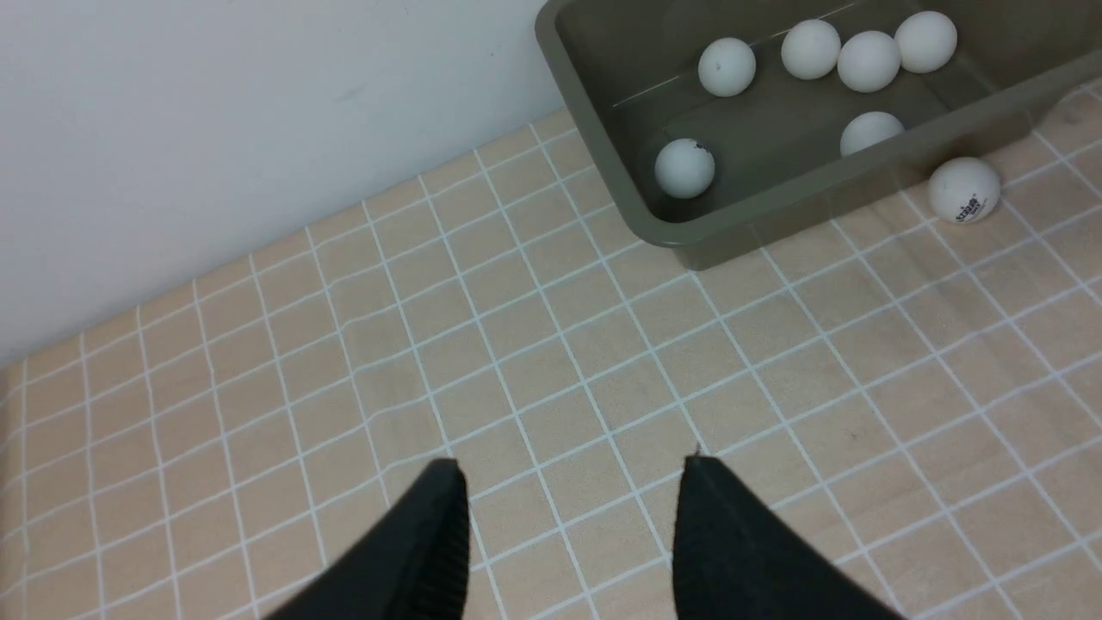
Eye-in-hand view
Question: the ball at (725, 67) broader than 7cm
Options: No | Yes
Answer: No

